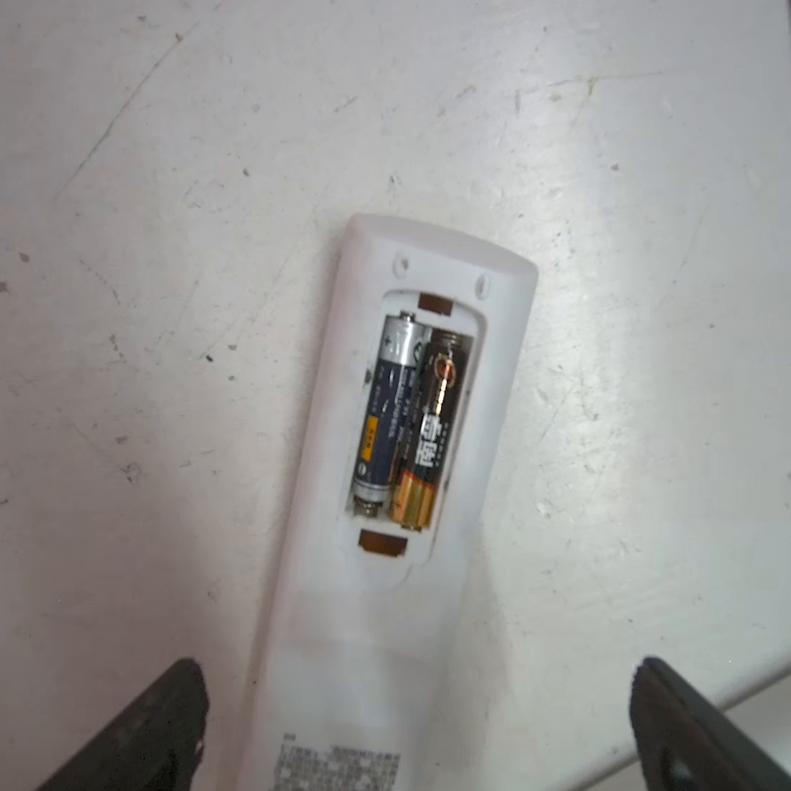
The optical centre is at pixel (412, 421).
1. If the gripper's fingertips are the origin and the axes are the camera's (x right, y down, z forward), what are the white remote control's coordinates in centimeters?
-0.9, -1.0, 2.6
